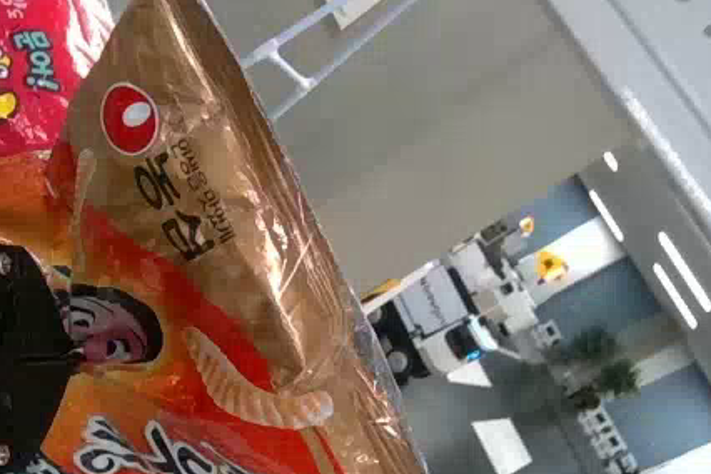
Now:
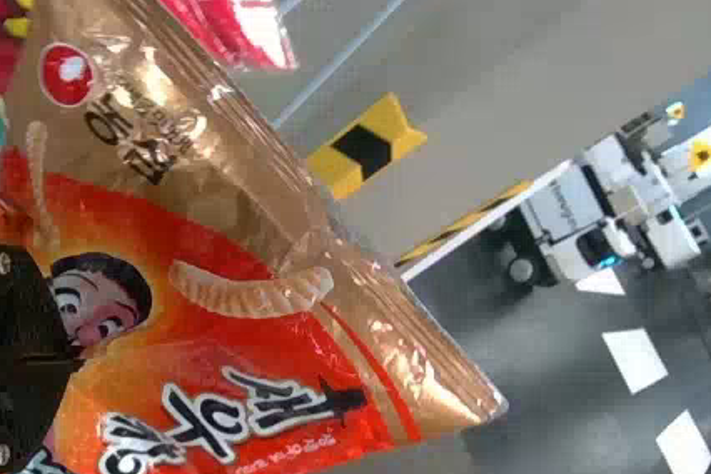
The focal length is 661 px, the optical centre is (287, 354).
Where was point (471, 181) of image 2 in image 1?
[346, 276]
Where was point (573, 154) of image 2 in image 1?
[440, 257]
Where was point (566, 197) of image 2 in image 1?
[435, 296]
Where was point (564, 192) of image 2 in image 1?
[433, 291]
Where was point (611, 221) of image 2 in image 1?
[475, 318]
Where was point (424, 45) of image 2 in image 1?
[301, 154]
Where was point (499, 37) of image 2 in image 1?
[366, 152]
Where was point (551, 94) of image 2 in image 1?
[413, 203]
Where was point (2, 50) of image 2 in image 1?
out of view
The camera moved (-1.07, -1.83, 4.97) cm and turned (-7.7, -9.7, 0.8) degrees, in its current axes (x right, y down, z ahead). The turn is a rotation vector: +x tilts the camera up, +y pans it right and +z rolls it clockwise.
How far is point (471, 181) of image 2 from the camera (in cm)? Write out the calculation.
Same point in image 1: (346, 276)
Lens distortion: small
With the camera's turn undone = (346, 276) rotated by (7.7, 9.7, -0.8) degrees = (463, 178)
Shift in x = 463 - 471 = -8 px, too small to triangulate
Estimated depth ≈ 171.8 cm
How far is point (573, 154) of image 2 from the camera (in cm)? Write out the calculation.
Same point in image 1: (440, 257)
Lens distortion: small
With the camera's turn undone = (440, 257) rotated by (7.7, 9.7, -0.8) degrees = (569, 152)
Shift in x = 569 - 573 = -4 px, too small to triangulate
Estimated depth ≈ 179.4 cm
